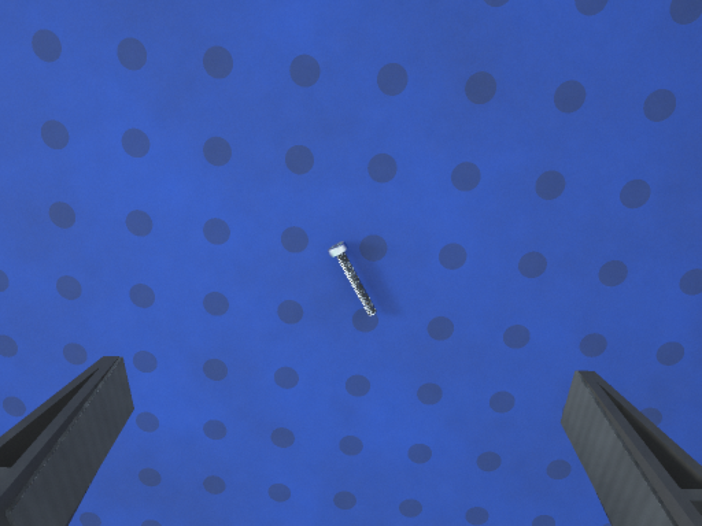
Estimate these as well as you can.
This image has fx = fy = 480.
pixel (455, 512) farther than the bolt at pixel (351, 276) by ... 4 centimeters.
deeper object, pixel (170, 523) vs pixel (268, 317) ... Pixel (170, 523).
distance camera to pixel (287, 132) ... 17 centimeters.
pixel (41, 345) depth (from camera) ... 21 centimeters.
